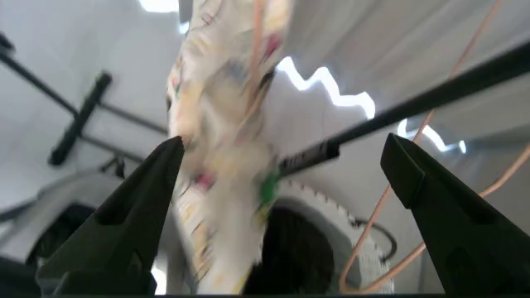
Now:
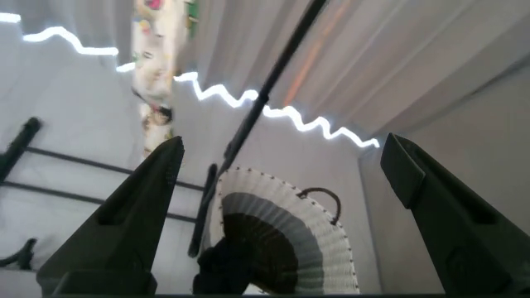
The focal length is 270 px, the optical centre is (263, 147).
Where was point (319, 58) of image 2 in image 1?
[422, 52]
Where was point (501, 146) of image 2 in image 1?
out of view
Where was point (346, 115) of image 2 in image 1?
[436, 118]
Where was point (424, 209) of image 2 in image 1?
on the gripper
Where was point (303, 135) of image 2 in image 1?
hidden
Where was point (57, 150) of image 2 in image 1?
[125, 108]
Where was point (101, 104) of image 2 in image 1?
[168, 64]
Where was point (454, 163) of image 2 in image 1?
out of view
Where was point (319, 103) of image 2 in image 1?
[405, 98]
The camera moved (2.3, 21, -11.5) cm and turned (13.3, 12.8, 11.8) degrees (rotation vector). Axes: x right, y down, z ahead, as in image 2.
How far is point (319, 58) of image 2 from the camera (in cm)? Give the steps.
In image 1: (422, 52)
Lens distortion: small
With the camera's turn undone = (422, 52) rotated by (-13.3, -12.8, -11.8) degrees = (330, 103)
Shift in y = 103 - 58 = 45 px
Pixels from centre = 103 - 147 = -44 px
Depth = (focal length * move down - pixels from centre * move ahead) / shift = (270 * 21 - (-44) * (-11.5)) / 45 = (5670 - 506) / 45 = 5164 / 45 = 114.8 cm
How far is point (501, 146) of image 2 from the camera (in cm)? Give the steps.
In image 1: out of view, so can't triangulate
Estimated depth: about 101.9 cm
